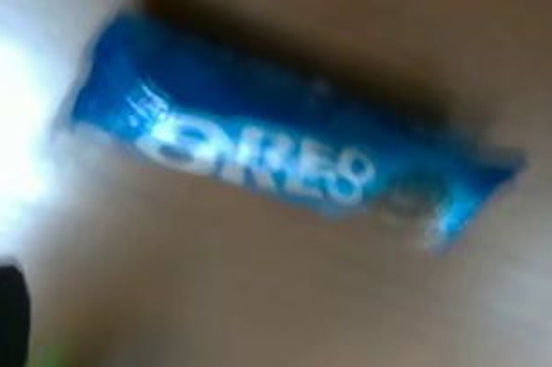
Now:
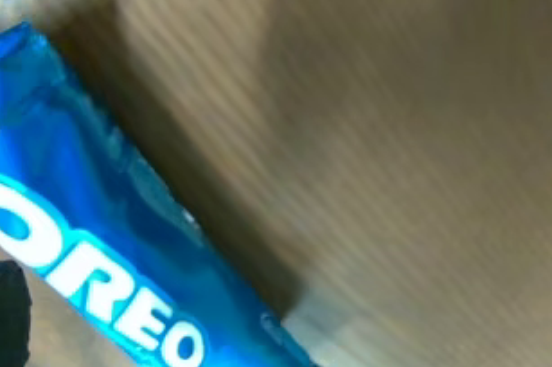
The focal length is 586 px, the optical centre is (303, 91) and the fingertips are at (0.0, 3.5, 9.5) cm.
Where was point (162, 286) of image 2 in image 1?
[317, 131]
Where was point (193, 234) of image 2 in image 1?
[321, 92]
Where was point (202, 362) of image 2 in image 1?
[376, 172]
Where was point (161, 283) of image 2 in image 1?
[315, 129]
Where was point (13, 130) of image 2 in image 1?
[159, 78]
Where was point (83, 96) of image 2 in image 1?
[189, 35]
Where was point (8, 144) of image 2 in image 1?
[157, 90]
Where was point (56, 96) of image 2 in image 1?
[171, 44]
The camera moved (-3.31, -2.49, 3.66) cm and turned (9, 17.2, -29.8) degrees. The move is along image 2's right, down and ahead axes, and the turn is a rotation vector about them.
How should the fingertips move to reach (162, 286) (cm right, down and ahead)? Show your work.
Match in image 1: (317, 131)
Lens distortion: small
Without the rotation = (317, 131) rotated by (-9, -17.2, 29.8) degrees = (94, 180)
Shift in y = 180 - 286 = -106 px
Pixels from centre = 180 - 91 = 89 px
Depth = (focal length * move down - pixels from centre * move ahead) / shift = (586 * (-2.49) - 89 * 3.66) / (-106) = (-1459.14 - 325.74) / (-106) = -1784.88 / (-106) = 16.8 cm
Right of the camera = (x - centre x) * depth / focal length = (162 - 303) * 16.8 / 586 = -4.0 cm
Down from the camera = (y - centre y) * depth / focal length = (286 - 91) * 16.8 / 586 = 5.6 cm
Offset = (right, down, depth) - fingertips = (-4.0, 5.6, 16.8) - (0.0, 3.5, 9.5) = (-4.0, 2.1, 7.3) cm
Between the fingers? no
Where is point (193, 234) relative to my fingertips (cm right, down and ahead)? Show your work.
Match in image 1: (321, 92)
Lens distortion: small
Without the rotation = (321, 92) rotated by (-9, -17.2, 29.8) degrees = (121, 146)
Shift in y = 146 - 234 = -88 px
Pixels from centre = 146 - 91 = 55 px
Depth = (focal length * move down - pixels from centre * move ahead) / shift = (586 * (-2.49) - 55 * 3.66) / (-88) = (-1459.14 - 201.3) / (-88) = -1660.44 / (-88) = 18.9 cm
Right of the camera = (x - centre x) * depth / focal length = (193 - 303) * 18.9 / 586 = -3.5 cm
Down from the camera = (y - centre y) * depth / focal length = (234 - 91) * 18.9 / 586 = 4.6 cm
Offset = (right, down, depth) - fingertips = (-3.5, 4.6, 18.9) - (0.0, 3.5, 9.5) = (-3.5, 1.1, 9.4) cm
Between the fingers? no
